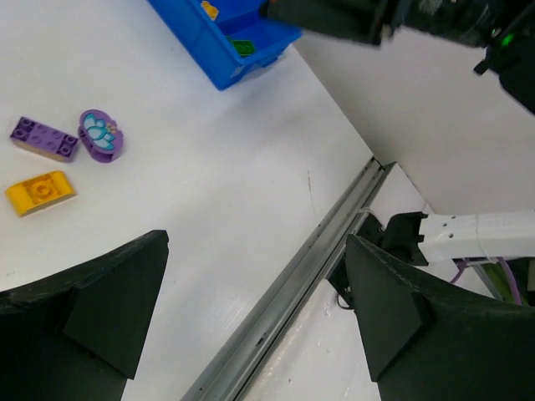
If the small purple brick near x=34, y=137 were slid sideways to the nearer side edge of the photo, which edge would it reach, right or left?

Left.

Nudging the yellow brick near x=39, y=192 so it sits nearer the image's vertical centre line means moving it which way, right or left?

Right.

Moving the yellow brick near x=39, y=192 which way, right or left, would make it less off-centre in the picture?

Right.

